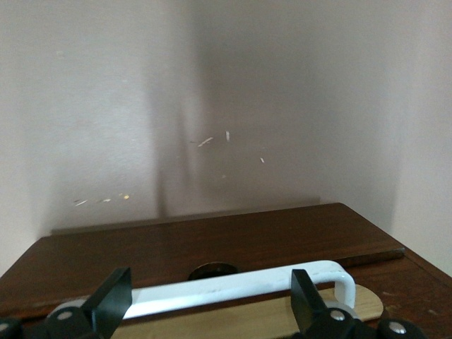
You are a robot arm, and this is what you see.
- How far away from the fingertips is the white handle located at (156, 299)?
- 3.3 cm
